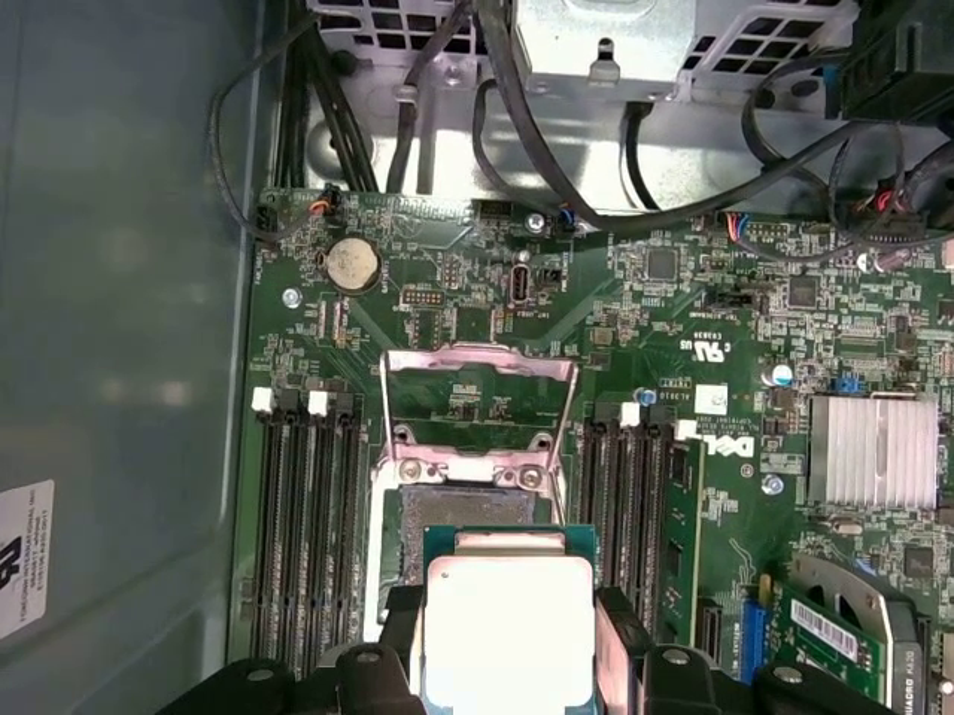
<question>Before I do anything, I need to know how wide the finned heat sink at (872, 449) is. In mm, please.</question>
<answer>46</answer>
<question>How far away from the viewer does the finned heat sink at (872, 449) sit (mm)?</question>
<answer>224</answer>
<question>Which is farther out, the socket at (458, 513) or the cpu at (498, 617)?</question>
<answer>socket</answer>
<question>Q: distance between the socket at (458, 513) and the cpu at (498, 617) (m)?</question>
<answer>0.081</answer>
